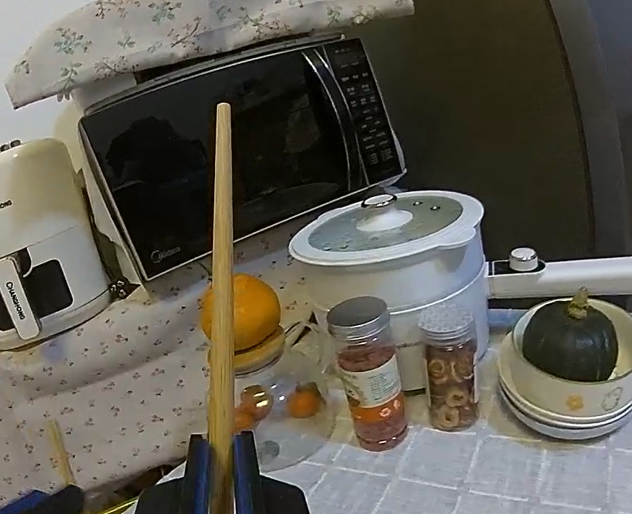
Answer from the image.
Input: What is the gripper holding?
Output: A light wooden stick, like a chopstick
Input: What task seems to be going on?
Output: Moving or using a wooden stick
Input: From the viewpoint of this shot, is the spot at pixel 112,266 under 150 cm away?
Output: yes
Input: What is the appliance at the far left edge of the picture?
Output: A white air fryer
